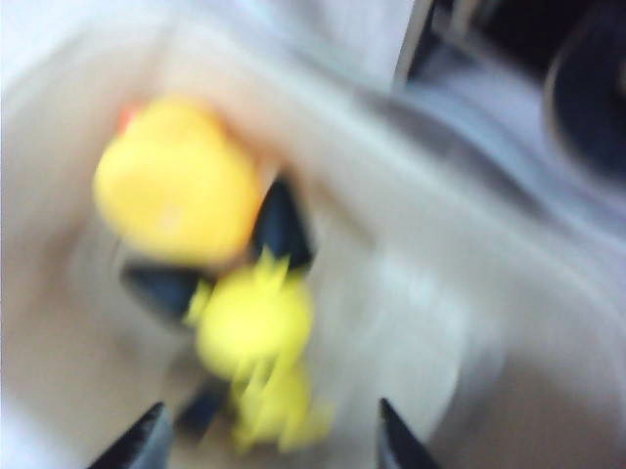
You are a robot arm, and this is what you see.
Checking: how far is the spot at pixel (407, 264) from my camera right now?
About 15.3 cm.
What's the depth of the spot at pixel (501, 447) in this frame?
About 14.3 cm.
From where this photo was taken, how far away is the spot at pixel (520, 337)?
About 14.7 cm.
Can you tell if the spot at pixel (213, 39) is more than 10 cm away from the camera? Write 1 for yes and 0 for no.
1
